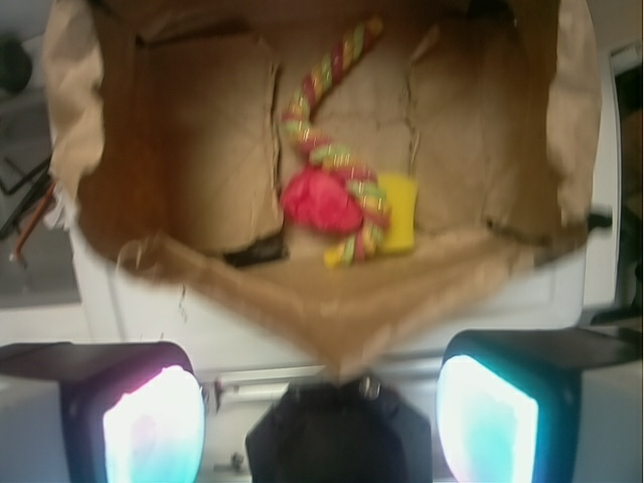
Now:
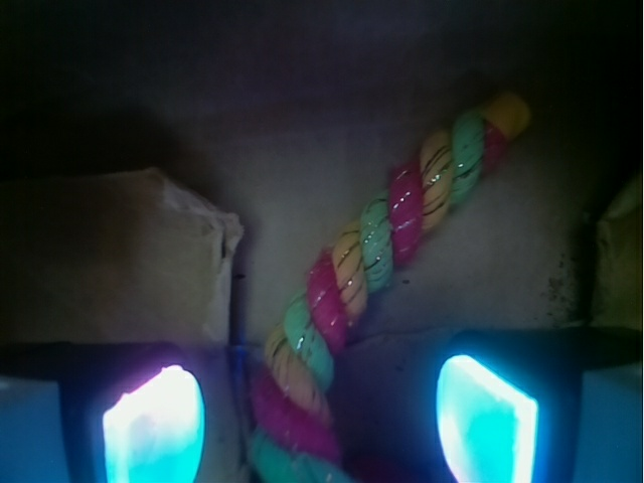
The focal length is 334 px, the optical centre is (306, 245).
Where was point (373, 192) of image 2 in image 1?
[327, 56]
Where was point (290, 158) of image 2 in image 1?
[296, 42]
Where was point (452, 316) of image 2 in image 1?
[357, 107]
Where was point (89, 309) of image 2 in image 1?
[216, 96]
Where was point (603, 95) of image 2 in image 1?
[421, 21]
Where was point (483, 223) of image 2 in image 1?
[370, 71]
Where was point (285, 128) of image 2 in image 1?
[294, 30]
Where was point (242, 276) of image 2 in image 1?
[276, 87]
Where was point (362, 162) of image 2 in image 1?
[323, 45]
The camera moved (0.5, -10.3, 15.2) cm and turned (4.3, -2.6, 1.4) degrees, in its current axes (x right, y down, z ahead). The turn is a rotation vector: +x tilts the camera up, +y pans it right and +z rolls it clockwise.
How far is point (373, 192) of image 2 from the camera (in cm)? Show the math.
Same point in image 1: (327, 56)
Lens distortion: small
Corrected for the turn = (327, 56) rotated by (-4.3, 2.6, -1.4) degrees = (337, 87)
Parallax in y = 87 − 192 = -105 px
Pixels from centre = 87 − 245 = -158 px
Depth = (focal length × move down − pixels from centre × move ahead) / parallax = (334 × (-10.3) − (-158) × 15.2) / (-105) = (-3440.2 − (-2401.6)) / (-105) = -1038.6 / (-105) = 9.9 cm
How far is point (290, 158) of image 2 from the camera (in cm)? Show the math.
Same point in image 1: (296, 42)
Lens distortion: too large to triangulate
Depth by eye ≈ 9.0 cm
